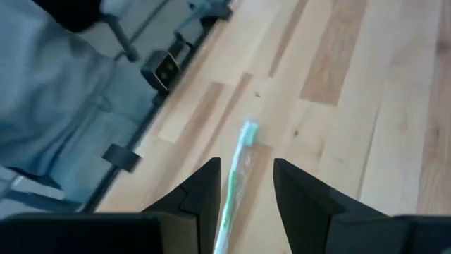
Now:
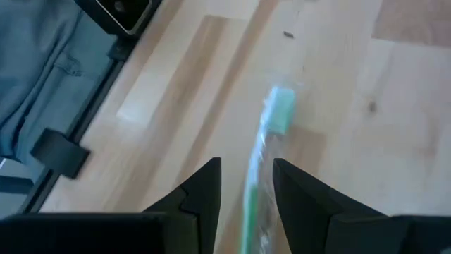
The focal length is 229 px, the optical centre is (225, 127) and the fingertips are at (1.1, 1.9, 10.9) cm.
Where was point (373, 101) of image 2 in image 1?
[297, 130]
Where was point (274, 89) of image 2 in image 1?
[247, 123]
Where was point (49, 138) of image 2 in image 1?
[115, 148]
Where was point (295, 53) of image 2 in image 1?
[260, 105]
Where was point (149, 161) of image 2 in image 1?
[177, 161]
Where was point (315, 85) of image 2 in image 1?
[269, 122]
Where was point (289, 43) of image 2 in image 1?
[257, 99]
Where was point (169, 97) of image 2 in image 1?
[189, 127]
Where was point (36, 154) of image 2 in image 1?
[106, 157]
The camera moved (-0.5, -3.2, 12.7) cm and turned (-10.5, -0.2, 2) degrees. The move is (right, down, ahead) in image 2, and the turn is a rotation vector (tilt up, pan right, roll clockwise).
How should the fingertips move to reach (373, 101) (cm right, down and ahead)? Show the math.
In image 1: (297, 130)
Lens distortion: small
With the camera's turn undone = (297, 130) rotated by (10.5, 0.2, -2) degrees = (298, 85)
Parallax in x = 298 − 373 = -75 px
Pixels from centre = 298 − 225 = 73 px
Depth = (focal length × move right − pixels from centre × move ahead) / parallax = (229 × (-0.5) − 73 × 12.7) / (-75) = (-114.5 − 927.1) / (-75) = -1041.6 / (-75) = 13.9 cm
Right of the camera = (x − centre x) × depth / focal length = (373 − 225) × 13.9 / 229 = 9.0 cm
Down from the camera = (y − centre y) × depth / focal length = (101 − 127) × 13.9 / 229 = -1.6 cm
From the fingertips = (right, down, depth) − fingertips = (9.0, -1.6, 13.9) − (1.1, 1.9, 10.9) = (7.9, -3.5, 3.0) cm
Between the fingers? no
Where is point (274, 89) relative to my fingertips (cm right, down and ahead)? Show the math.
In image 1: (247, 123)
Lens distortion: small
With the camera's turn undone = (247, 123) rotated by (10.5, 0.2, -2) degrees = (247, 80)
Parallax in x = 247 − 274 = -27 px
Pixels from centre = 247 − 225 = 22 px
Depth = (focal length × move right − pixels from centre × move ahead) / parallax = (229 × (-0.5) − 22 × 12.7) / (-27) = (-114.5 − 279.4) / (-27) = -393.9 / (-27) = 14.6 cm
Right of the camera = (x − centre x) × depth / focal length = (274 − 225) × 14.6 / 229 = 3.1 cm
Down from the camera = (y − centre y) × depth / focal length = (89 − 127) × 14.6 / 229 = -2.4 cm
From the fingertips = (right, down, depth) − fingertips = (3.1, -2.4, 14.6) − (1.1, 1.9, 10.9) = (2.0, -4.3, 3.7) cm
Between the fingers? no
